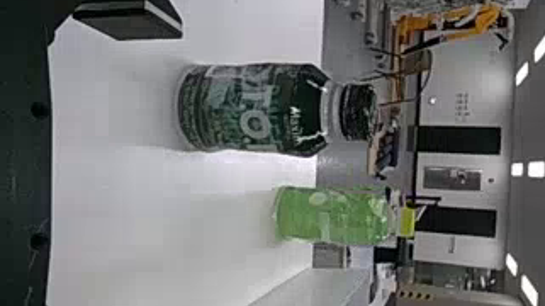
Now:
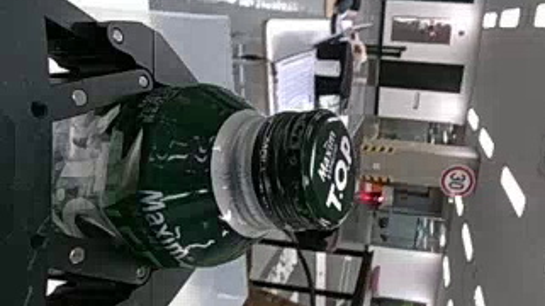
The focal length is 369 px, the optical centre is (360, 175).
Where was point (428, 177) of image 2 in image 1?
out of view
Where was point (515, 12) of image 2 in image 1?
[540, 164]
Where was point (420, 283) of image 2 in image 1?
out of view
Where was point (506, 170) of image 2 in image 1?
out of view
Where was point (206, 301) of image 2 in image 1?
out of view
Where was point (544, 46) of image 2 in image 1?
out of view
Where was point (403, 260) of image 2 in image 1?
out of view
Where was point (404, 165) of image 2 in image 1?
out of view
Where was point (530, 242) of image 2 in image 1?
out of view
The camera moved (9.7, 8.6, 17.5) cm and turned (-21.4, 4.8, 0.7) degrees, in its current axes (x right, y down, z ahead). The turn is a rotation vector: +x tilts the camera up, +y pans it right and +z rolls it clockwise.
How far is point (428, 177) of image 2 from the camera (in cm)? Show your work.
In image 1: out of view, so can't triangulate
Depth ≈ 834.6 cm
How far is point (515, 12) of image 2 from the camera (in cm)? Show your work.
In image 1: (540, 164)
Lens distortion: small
Without the rotation = (540, 164) rotated by (21.4, -4.8, -0.7) degrees = (515, 19)
Parallax in y = 19 - 12 = 7 px, too small to triangulate
Depth ≈ 648.7 cm
